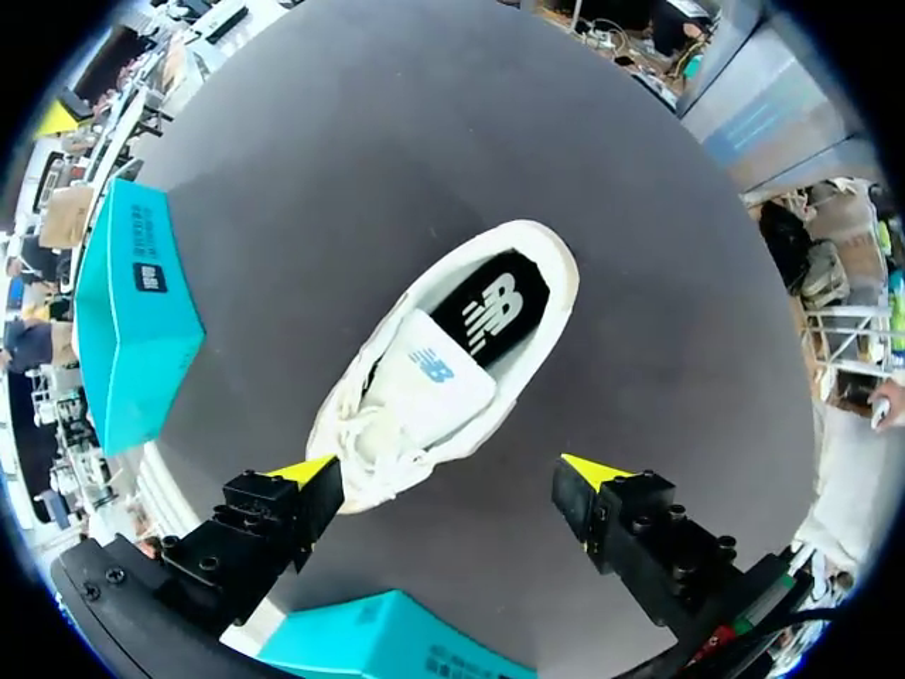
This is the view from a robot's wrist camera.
Prompt: The gripper's maximum opening is 4 centimetres. Is the tongue narrow enough to go between the fingers?
Options: No | Yes
Response: No

Prompt: Relative to the black insole near (491,311), how far left/right, up/down and forward/back is the tongue near (429,382), using the camera's directions?
Options: 4 centimetres to the right / 4 centimetres up / 4 centimetres back | 4 centimetres to the right / 4 centimetres down / 4 centimetres back | 4 centimetres to the left / 4 centimetres up / 4 centimetres back | 4 centimetres to the left / 4 centimetres down / 4 centimetres back
Response: 4 centimetres to the left / 4 centimetres down / 4 centimetres back

